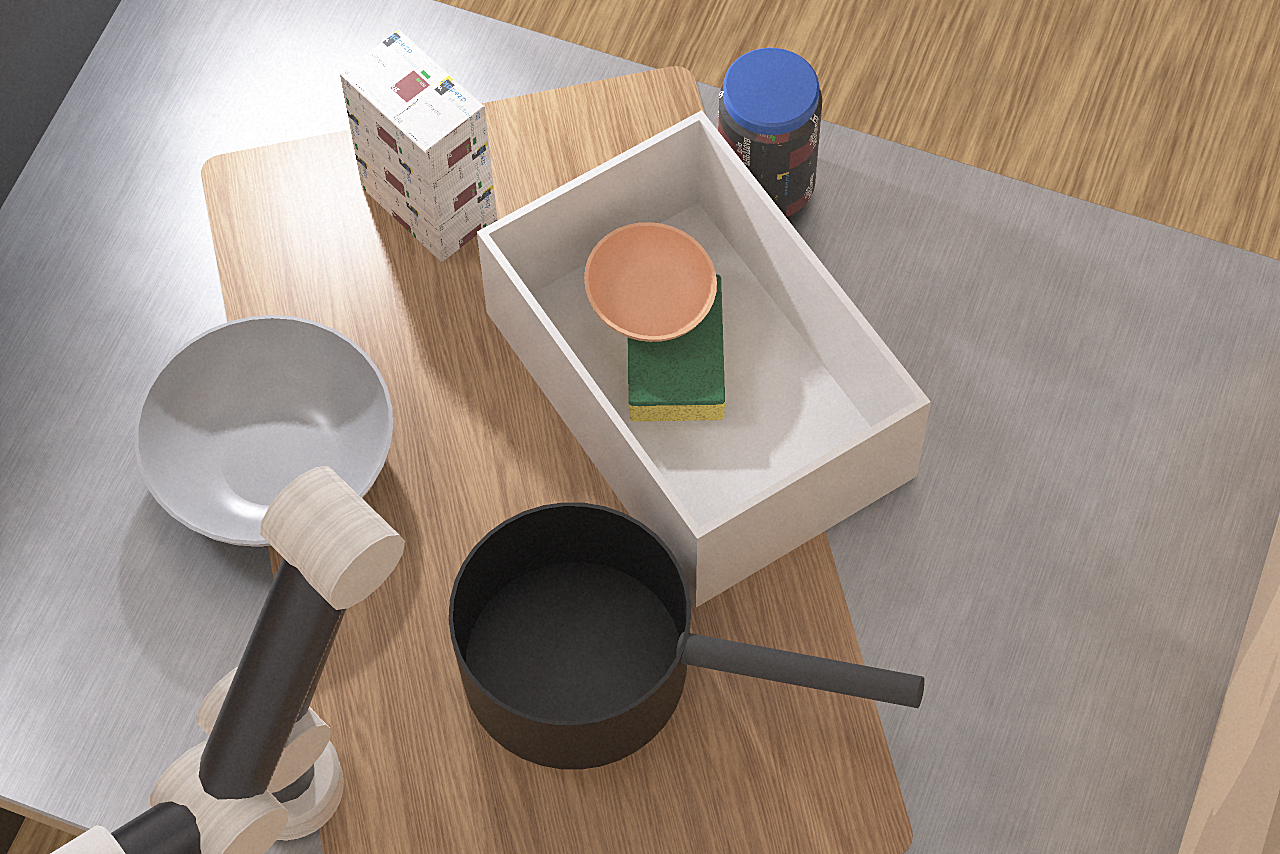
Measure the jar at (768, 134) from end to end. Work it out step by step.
Physical size: about 11.3 cm
Edge pixels: (766, 192), (772, 48)
Apparent size = sqrt((772 - 766)^2 + (192 - 48)^2) = 144 px
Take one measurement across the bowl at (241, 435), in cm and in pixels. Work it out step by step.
Physical size: about 19.2 cm
Edge pixels: (146, 485), (376, 367)
Apparent size = sqrt((376 - 146)^2 + (485 - 367)^2) = 259 px
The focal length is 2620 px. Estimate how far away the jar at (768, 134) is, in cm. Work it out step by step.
Distance = focal length * physical size / apparent size = 2620 * 11.3 / 144 = 205.6 cm
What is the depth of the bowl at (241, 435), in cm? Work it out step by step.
Distance = focal length * physical size / apparent size = 2620 * 19.2 / 259 = 194.2 cm
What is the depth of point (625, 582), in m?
1.943
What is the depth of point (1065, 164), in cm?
294.3
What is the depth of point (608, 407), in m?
1.879
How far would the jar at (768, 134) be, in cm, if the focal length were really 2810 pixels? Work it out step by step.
Distance = focal length * physical size / apparent size = 2810 * 11.3 / 144 = 220.5 cm
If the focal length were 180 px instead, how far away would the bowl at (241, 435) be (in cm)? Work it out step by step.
Distance = focal length * physical size / apparent size = 180 * 19.2 / 259 = 13.3 cm
